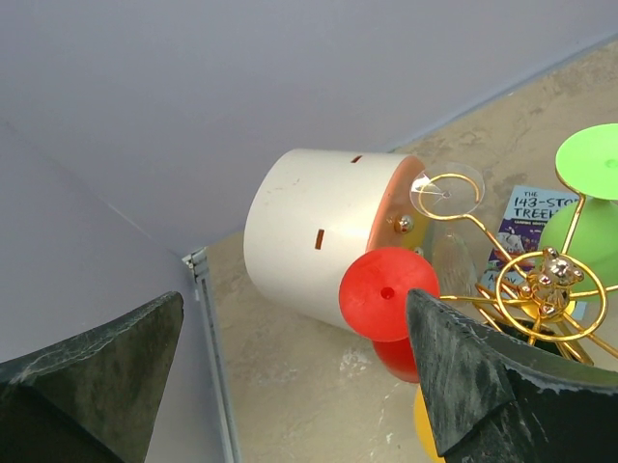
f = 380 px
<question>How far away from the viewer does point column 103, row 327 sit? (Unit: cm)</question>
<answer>Point column 103, row 327 sits about 10.3 cm away.</answer>
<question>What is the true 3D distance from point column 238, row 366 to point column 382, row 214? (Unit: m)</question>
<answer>Straight line: 0.398 m.</answer>
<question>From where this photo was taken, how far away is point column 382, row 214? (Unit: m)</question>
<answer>Somewhere near 0.389 m.</answer>
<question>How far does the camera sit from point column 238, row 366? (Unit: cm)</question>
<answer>Looks like 63.3 cm.</answer>
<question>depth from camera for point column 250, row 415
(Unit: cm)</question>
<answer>Point column 250, row 415 sits about 58.2 cm away.</answer>
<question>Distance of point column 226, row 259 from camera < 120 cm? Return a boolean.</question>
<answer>True</answer>
